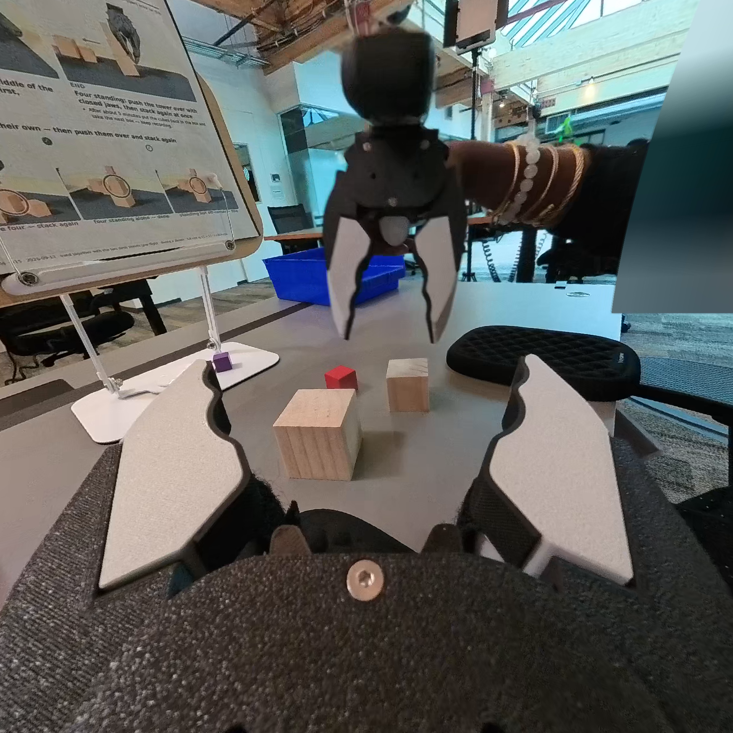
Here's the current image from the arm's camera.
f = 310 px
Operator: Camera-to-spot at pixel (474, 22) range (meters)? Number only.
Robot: 1.608
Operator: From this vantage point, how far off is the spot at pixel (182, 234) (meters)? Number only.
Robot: 0.362
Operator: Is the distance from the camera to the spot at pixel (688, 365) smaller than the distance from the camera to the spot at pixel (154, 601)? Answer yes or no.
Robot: No
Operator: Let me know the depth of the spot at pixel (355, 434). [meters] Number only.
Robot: 0.247
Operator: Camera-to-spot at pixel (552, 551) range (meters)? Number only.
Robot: 0.057
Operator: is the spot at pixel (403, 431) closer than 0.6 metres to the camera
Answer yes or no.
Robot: Yes
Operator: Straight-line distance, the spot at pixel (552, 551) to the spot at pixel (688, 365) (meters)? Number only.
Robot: 0.478
